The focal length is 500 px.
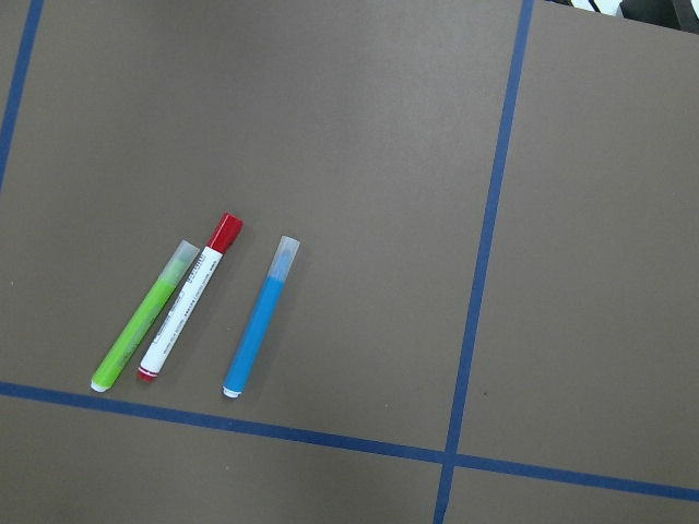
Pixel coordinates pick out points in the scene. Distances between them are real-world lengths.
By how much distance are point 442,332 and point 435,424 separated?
7.5 centimetres

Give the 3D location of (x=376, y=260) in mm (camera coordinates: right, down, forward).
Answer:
(22, 0, 418)

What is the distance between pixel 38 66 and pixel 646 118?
1.691ft

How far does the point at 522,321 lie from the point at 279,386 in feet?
0.688

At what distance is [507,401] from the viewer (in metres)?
0.420

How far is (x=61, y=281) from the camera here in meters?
0.400

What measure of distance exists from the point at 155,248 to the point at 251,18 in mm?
208

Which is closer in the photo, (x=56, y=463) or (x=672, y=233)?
(x=56, y=463)

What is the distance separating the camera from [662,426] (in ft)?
1.404

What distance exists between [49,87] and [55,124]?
3.1cm

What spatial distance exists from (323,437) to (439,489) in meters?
0.104

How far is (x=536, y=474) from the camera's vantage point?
16.46 inches

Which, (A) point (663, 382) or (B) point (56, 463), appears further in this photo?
(A) point (663, 382)

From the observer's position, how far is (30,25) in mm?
408

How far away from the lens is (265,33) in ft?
1.385

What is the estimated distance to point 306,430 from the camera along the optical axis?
16.00 inches

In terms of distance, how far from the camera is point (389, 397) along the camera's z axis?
413mm

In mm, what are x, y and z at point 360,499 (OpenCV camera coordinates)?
(9, 193, 406)

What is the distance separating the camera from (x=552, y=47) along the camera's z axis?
1.443 feet

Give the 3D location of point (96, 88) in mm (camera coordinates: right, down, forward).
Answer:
(-206, -140, 410)
